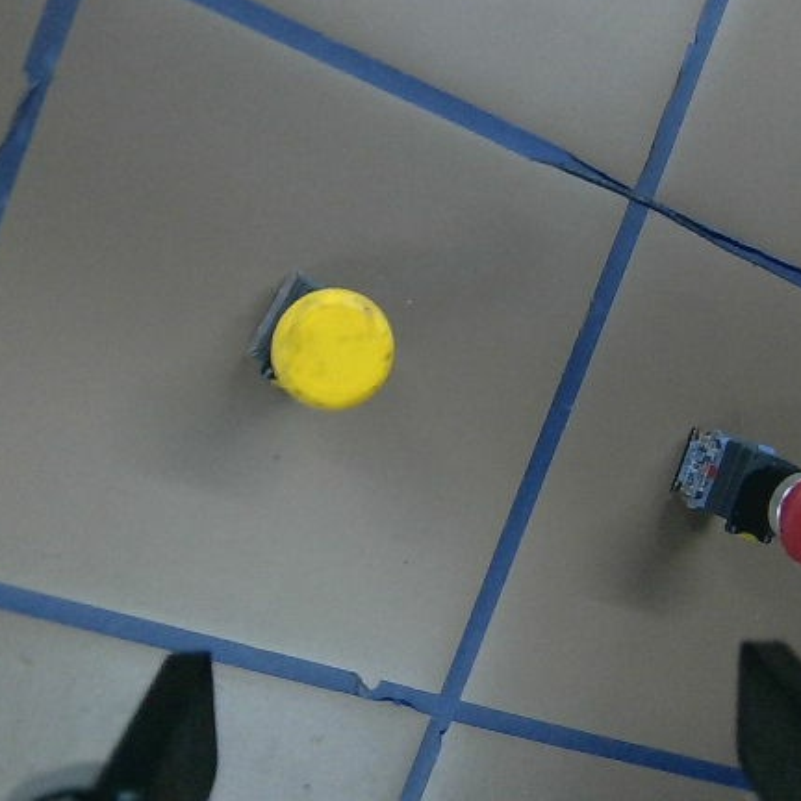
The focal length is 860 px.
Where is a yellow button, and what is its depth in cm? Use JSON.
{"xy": [334, 338], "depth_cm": 26.5}
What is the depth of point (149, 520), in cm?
33.4
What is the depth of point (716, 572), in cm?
41.1
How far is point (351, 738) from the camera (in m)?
0.371
